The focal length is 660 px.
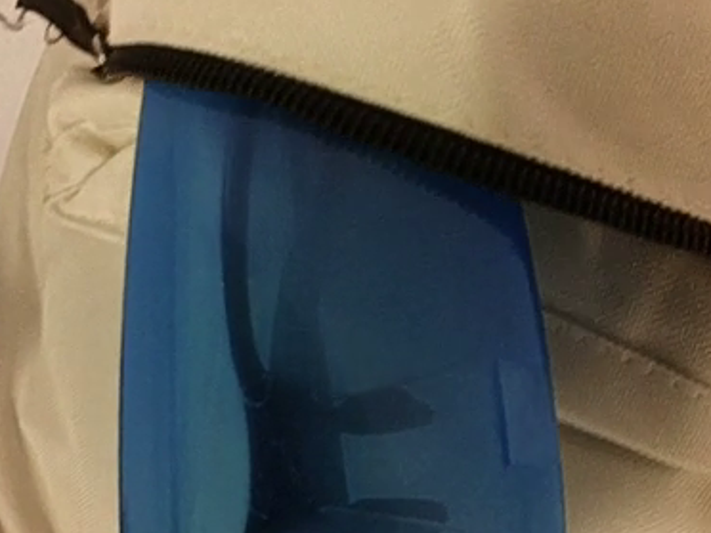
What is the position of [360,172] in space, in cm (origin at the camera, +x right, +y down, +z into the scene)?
(0.1, -1.3, 8.9)

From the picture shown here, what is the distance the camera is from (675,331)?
11.9 cm

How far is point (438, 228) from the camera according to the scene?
8.6 cm

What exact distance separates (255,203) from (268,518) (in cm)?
4.0

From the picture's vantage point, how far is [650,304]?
0.120 meters

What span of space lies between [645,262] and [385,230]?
0.205 feet

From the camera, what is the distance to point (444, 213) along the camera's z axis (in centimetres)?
8.7

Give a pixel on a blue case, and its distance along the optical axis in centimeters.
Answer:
[341, 421], 7.4 centimeters

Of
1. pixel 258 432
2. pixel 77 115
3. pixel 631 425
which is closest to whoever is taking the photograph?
pixel 258 432

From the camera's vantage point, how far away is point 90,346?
14.9 cm

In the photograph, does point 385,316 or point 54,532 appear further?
point 54,532

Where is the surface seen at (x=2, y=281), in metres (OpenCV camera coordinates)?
(-0.095, 0.003, 0.161)

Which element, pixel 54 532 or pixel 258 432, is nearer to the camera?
pixel 258 432

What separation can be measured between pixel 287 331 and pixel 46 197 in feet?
0.334

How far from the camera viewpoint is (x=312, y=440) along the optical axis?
0.240ft

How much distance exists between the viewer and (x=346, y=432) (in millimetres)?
74

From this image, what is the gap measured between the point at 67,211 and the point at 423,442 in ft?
0.370

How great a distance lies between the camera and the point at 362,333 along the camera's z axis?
0.260ft
